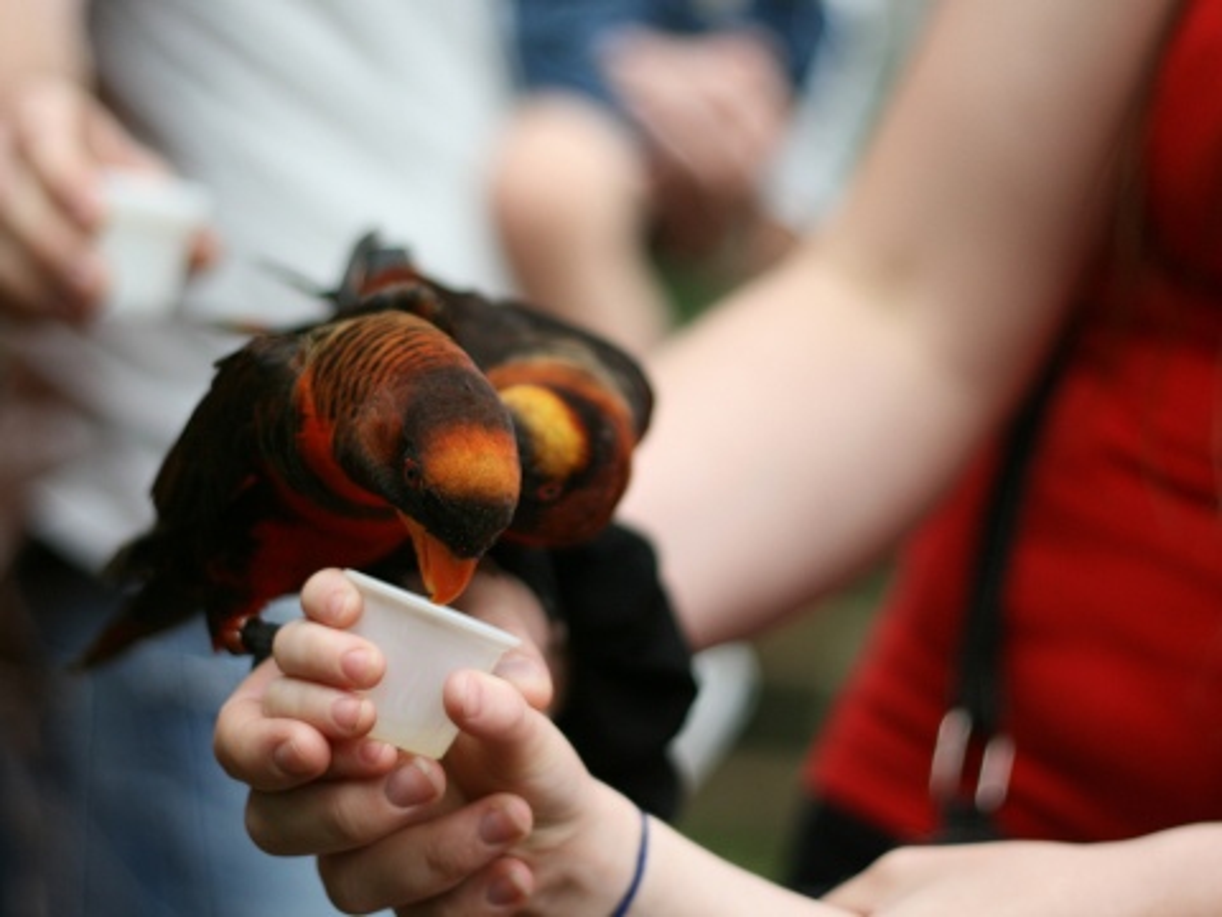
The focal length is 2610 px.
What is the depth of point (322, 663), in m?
0.853
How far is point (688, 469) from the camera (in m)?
1.200
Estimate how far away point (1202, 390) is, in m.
1.162
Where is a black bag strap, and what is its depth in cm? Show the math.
Pixel: (986, 640)
Edges: (955, 839), (1062, 350)
Span in pixels = √((1062 − 955)² + (839 − 350)²) = 501 px
True span ≈ 23.0 cm
Depth = focal length × true span / span in pixels = 2610 × 23.0 / 501 = 119.8 cm
